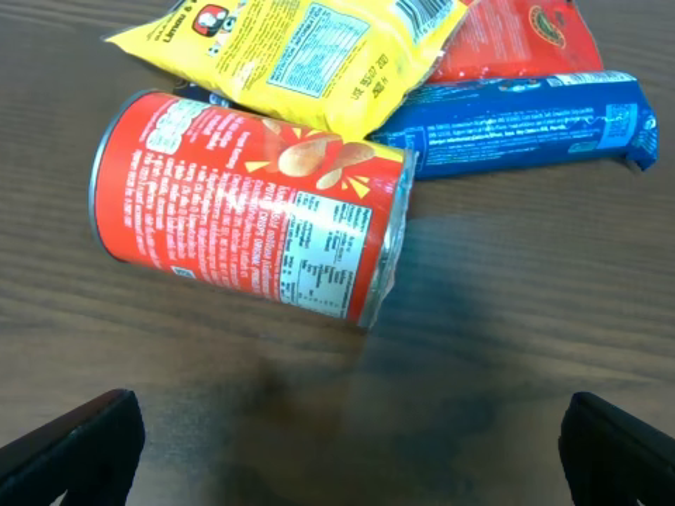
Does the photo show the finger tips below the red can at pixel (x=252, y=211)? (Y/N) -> Y.
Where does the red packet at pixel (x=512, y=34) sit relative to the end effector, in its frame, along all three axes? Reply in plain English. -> The fingertips will meet the red packet at pixel (x=512, y=34) after a gripper-frame move of 3.5 in right, 2.8 in up and 7.9 in forward.
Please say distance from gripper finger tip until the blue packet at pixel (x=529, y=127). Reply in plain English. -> Measured from the fingertips, the blue packet at pixel (x=529, y=127) is 7.0 in away.
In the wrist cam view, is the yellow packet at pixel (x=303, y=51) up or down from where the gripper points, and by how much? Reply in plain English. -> Viewed through the wrist-mounted camera, the yellow packet at pixel (x=303, y=51) is displaced vertically from the gripper's boresight by 2.5 in up.
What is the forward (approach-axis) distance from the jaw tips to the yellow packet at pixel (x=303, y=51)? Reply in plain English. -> Along the tool axis, the yellow packet at pixel (x=303, y=51) sits beyond the tool tip by 5.6 in.
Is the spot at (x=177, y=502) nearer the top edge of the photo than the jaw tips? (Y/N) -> N.
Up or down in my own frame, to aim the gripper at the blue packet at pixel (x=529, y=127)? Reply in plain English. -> In the end effector's frame, pointing straight at the blue packet at pixel (x=529, y=127) requires the gripper to move up.
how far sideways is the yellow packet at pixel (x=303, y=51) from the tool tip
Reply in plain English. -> The left-right offset of the yellow packet at pixel (x=303, y=51) with respect to the end effector is 0.7 in left.
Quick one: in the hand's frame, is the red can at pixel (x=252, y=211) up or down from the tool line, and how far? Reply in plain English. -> The up/down offset of the red can at pixel (x=252, y=211) from the tool axis, in the gripper's own frame, is 0.8 in up.
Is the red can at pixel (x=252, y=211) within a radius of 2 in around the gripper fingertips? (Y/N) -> N.
